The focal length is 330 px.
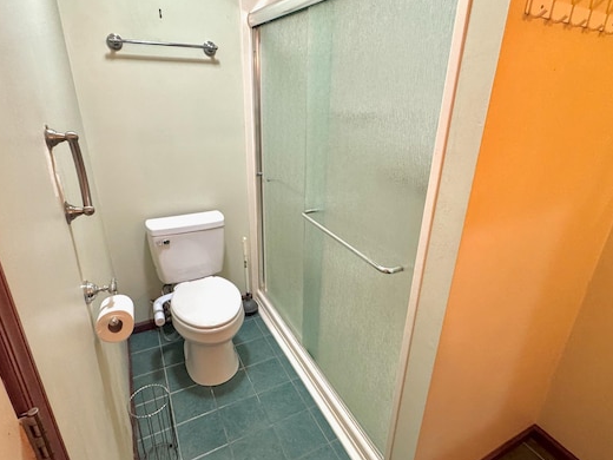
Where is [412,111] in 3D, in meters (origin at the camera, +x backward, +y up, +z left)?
(-0.91, 0.33, -0.29)

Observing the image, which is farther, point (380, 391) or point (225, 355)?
point (225, 355)

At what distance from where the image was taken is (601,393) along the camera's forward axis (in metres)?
1.22

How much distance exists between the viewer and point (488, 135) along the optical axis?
2.19 ft

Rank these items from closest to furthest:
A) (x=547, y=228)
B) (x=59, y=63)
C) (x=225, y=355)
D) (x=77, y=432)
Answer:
(x=77, y=432)
(x=547, y=228)
(x=59, y=63)
(x=225, y=355)

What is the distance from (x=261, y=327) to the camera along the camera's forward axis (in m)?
2.15

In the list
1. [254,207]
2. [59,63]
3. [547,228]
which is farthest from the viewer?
[254,207]

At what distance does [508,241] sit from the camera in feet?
2.82

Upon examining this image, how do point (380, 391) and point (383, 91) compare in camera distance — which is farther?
point (380, 391)

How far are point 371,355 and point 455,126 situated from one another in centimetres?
90

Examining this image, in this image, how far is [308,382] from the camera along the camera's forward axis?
68.2 inches

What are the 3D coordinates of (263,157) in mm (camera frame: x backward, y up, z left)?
(-1948, 431, 254)

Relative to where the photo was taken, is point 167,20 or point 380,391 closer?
point 380,391

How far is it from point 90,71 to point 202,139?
57 centimetres

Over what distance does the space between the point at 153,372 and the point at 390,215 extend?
5.06 feet

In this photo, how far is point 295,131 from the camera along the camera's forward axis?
1564mm

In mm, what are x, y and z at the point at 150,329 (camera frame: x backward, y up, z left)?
(-2094, -618, 973)

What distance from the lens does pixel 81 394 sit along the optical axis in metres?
0.68

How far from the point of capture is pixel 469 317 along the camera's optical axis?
0.90 metres

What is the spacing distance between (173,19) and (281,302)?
162cm

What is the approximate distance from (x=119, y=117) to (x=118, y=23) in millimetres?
414

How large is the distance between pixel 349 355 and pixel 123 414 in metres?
0.88

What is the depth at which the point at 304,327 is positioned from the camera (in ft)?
5.89
